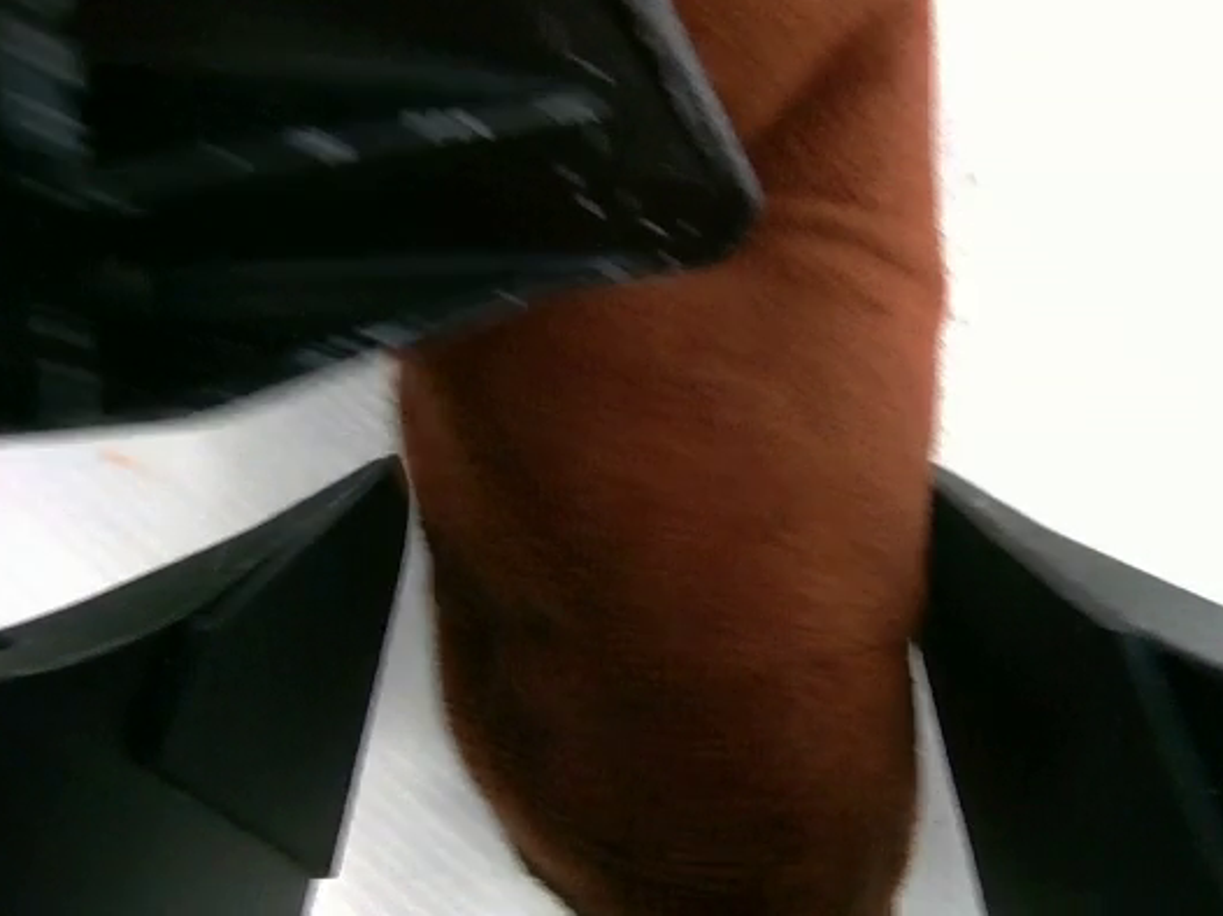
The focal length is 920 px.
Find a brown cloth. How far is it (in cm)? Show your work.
Pixel: (673, 473)
Edges: (408, 358), (935, 358)
Apparent size = 935 - 408 = 527 px
Real size ≈ 6.8 cm
Distance = focal length × real size / apparent size = 920 × 6.8 / 527 = 11.9 cm
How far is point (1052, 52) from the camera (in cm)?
15.2
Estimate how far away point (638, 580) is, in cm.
10.9
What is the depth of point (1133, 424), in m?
0.153
